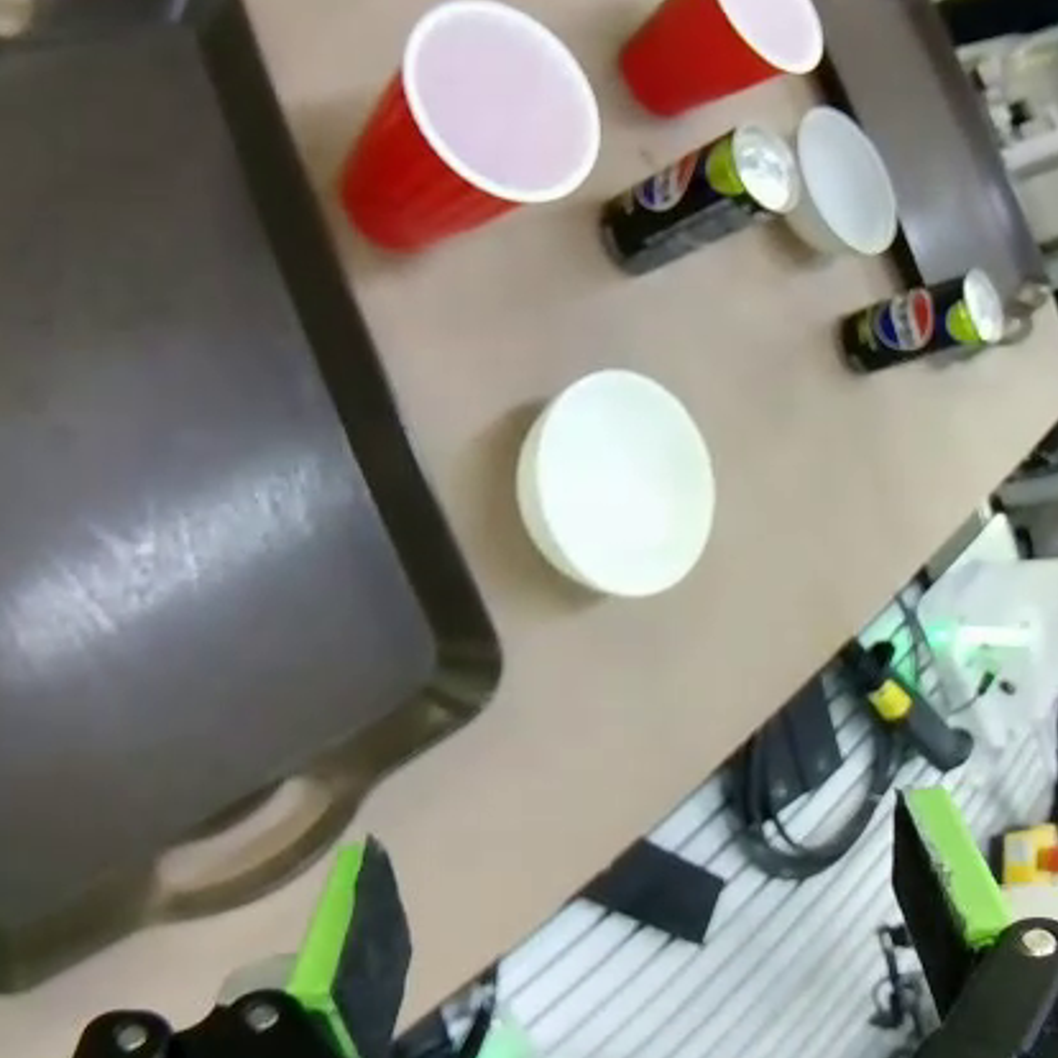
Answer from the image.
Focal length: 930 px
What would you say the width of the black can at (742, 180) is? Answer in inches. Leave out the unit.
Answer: 1.8
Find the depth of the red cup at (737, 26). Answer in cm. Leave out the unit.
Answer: 48.9
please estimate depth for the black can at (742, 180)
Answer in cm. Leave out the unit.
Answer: 45.1
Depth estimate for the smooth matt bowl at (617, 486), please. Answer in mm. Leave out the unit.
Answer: 456
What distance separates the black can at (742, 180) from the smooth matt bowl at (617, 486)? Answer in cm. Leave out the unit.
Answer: 16.8
